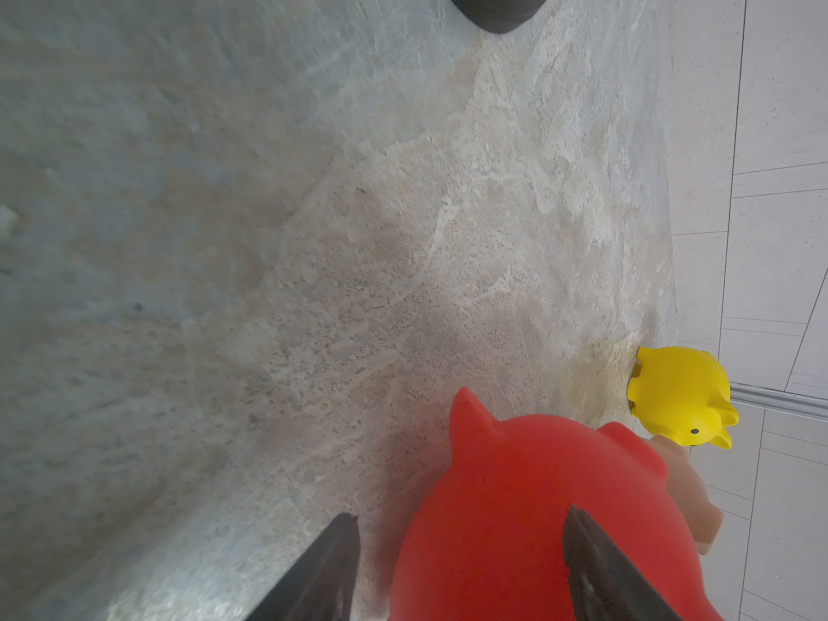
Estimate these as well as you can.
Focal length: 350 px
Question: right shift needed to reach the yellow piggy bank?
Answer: Yep.

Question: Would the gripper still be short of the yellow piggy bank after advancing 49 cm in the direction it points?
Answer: Nope.

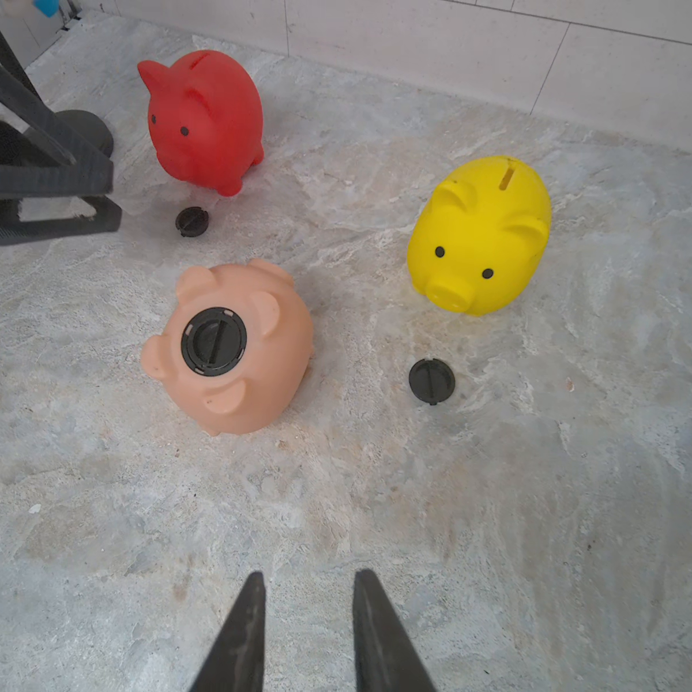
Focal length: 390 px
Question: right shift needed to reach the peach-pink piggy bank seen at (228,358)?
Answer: Nope.

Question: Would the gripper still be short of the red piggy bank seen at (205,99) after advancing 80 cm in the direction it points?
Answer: Nope.

